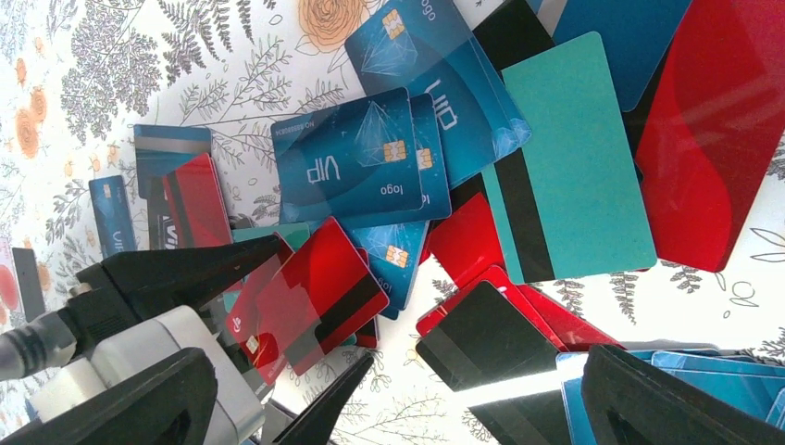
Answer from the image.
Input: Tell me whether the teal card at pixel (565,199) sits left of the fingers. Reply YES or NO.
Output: NO.
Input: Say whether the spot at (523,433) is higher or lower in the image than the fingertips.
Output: Lower.
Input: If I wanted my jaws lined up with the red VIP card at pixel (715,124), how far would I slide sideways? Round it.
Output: Right 0.10 meters.
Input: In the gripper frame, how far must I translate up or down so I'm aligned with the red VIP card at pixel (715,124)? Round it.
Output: Up 0.05 meters.
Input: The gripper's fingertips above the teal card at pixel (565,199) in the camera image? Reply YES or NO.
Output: NO.
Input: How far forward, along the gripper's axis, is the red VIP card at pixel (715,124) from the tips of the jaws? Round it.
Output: 0.06 meters.
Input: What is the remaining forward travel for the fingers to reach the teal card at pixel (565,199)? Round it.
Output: 0.07 meters.
